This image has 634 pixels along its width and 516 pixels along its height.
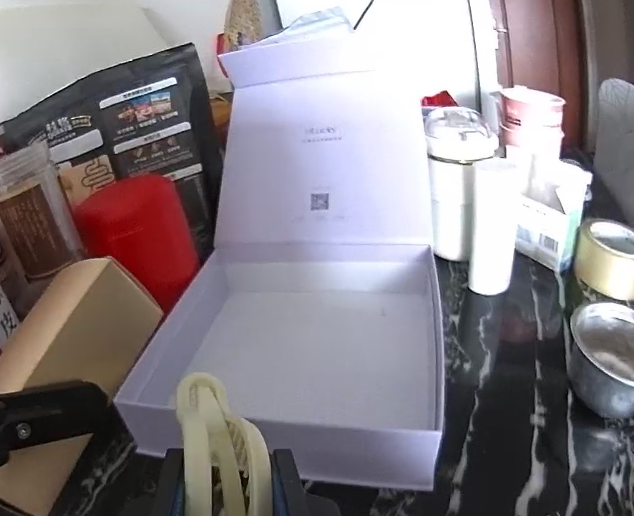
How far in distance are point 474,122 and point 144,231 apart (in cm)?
34.4

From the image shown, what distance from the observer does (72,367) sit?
0.14 metres

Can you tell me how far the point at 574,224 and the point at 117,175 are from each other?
50.8cm

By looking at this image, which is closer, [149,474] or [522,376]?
[149,474]

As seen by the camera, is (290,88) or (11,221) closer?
(11,221)

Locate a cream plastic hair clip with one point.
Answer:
(225, 502)

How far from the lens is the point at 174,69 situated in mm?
434

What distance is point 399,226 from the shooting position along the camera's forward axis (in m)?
0.42

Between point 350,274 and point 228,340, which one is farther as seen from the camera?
point 350,274

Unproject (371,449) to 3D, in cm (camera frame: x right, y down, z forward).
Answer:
(3.5, 11.1, 24.4)

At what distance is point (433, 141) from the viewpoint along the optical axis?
1.459 ft

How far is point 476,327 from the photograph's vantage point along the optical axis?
15.51 inches

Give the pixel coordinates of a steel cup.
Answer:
[622, 365]

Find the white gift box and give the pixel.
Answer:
(436, 358)

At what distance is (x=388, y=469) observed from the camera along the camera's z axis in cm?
25.0

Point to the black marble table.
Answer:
(525, 502)

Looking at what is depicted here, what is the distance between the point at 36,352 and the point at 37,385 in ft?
0.04

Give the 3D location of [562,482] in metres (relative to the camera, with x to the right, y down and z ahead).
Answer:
(0.179, 0.139, 0.243)

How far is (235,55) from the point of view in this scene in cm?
48.6

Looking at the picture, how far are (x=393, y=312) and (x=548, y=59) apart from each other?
3.80m

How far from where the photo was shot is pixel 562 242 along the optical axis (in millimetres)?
446
